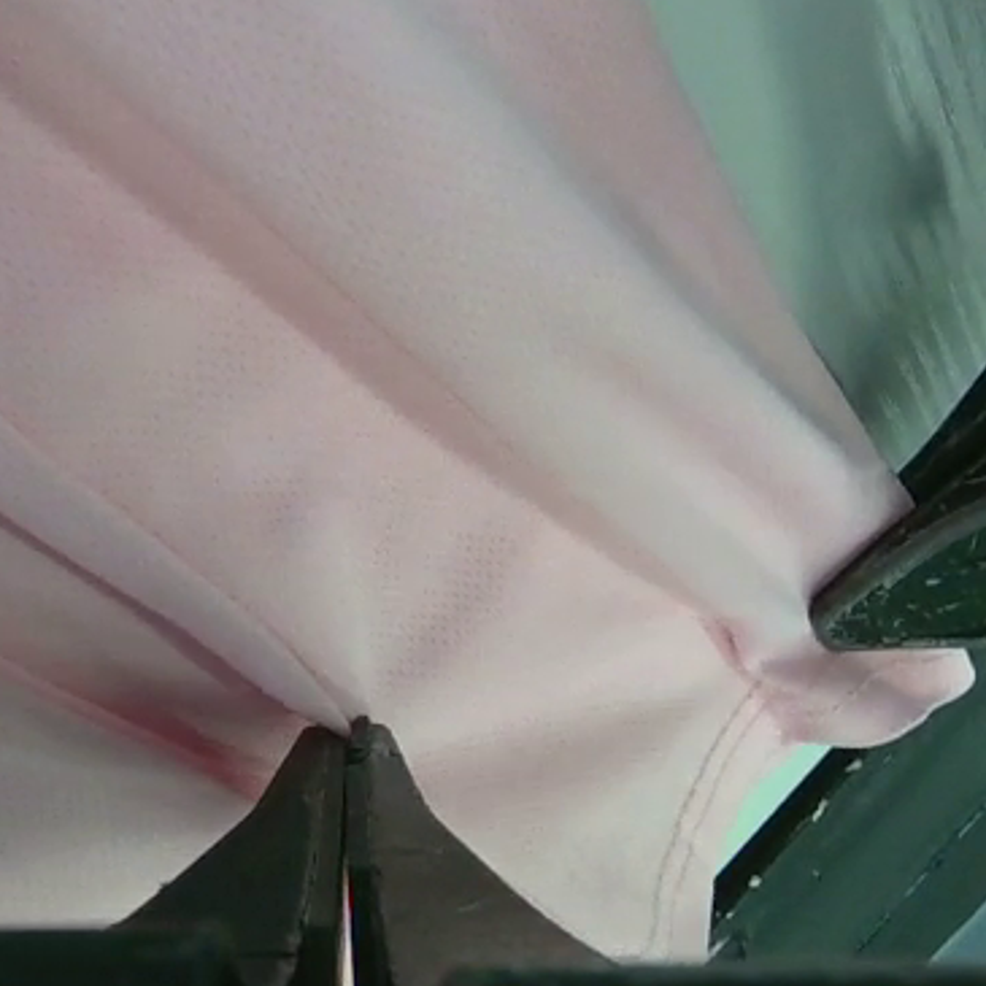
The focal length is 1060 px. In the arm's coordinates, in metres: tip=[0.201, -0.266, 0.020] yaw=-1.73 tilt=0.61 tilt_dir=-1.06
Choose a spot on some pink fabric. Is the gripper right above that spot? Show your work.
Pink fabric: at (141, 374)
Where the gripper would land: (337, 742)
Offset right in the image ≈ -0.023 m
Offset up in the image ≈ 0.057 m
Image right, in the arm's axes = (cos(yaw), sin(yaw)) = (cos(-1.73), sin(-1.73)) = (-0.159, -0.987)
Image up, in the arm's axes = (-sin(yaw), cos(yaw)) = (0.987, -0.159)
Move = offset right · image right + offset up · image up = -0.023 · (-0.159, -0.987) + 0.057 · (0.987, -0.159) = (0.060, 0.014) m
New position = tip + move = (0.201, -0.266) + (0.060, 0.014) = (0.261, -0.252) m
Distance to move = √(0.060² + 0.014²) = 0.062 m
Lined up (within 0.02 m)? 0.062 ≥ 0.02, so no
